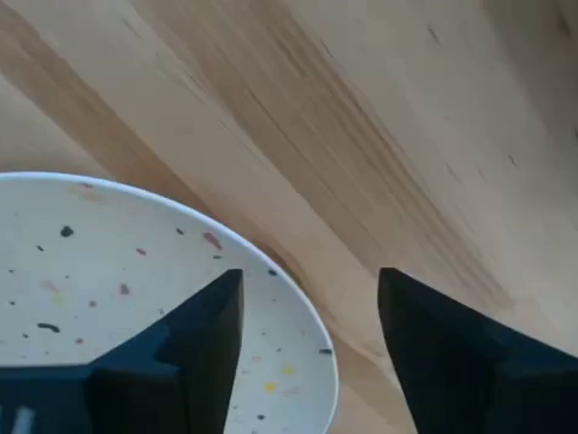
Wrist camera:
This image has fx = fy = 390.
Operator: From the camera, how far is point <207, 42>? Give it in cm.
Robot: 10.7 cm
Operator: Distance of point <344, 169> from camera < 6 cm?
Robot: No
Operator: In terms of depth, which comes first from the camera: point <403, 234> or point <130, 199>?
Robot: Point <130, 199>
Operator: Depth of point <276, 125> from the viewer? Give it in cm.
Robot: 11.9 cm
Operator: camera to point <285, 234> distance pls
Give it in cm.
Robot: 13.8 cm
Operator: Point <276, 125> is how far from point <403, 234>? Give it in cm.
Robot: 5.9 cm
Operator: how far between point <51, 153> and point <344, 169>
Give it in cm.
Robot: 9.4 cm
